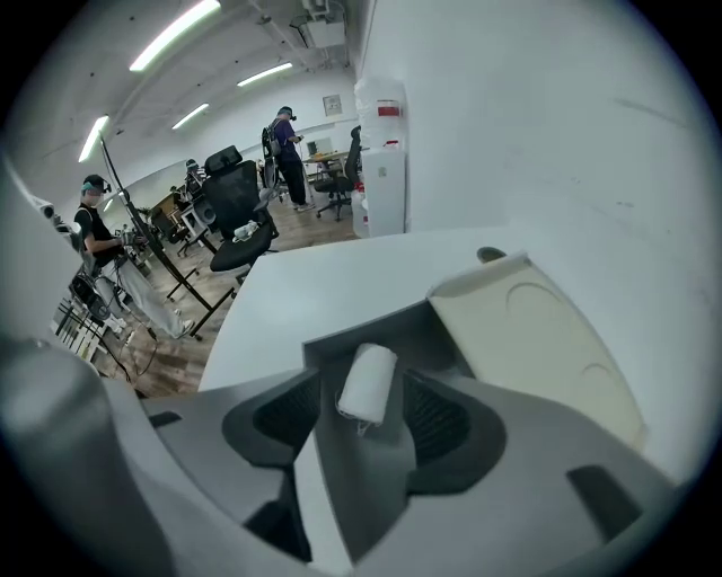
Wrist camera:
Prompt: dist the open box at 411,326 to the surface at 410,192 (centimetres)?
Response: 109.8 centimeters.

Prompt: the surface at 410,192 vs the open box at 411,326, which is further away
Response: The surface at 410,192.

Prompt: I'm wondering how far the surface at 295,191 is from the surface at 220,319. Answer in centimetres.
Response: 228.8 centimeters.

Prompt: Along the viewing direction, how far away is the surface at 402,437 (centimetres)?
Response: 11.9 centimeters.

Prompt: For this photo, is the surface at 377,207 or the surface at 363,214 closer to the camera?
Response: The surface at 377,207.

